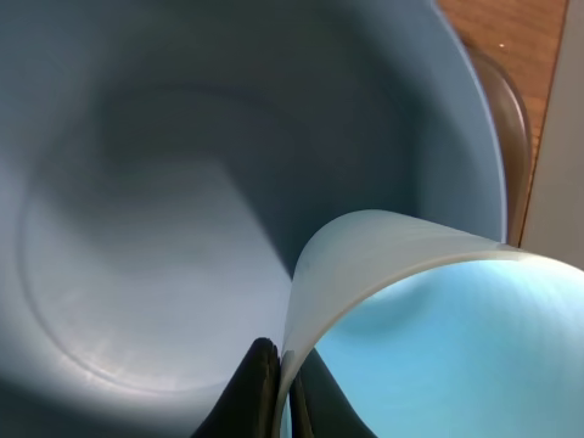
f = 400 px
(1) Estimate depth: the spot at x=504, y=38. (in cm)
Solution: 19.7cm
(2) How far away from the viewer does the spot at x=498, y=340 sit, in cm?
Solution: 10.5cm
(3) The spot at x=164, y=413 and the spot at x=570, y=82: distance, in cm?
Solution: 25.4cm
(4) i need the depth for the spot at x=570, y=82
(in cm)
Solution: 21.4cm
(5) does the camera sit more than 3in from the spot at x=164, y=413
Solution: yes
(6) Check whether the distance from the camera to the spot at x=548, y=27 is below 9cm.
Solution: no
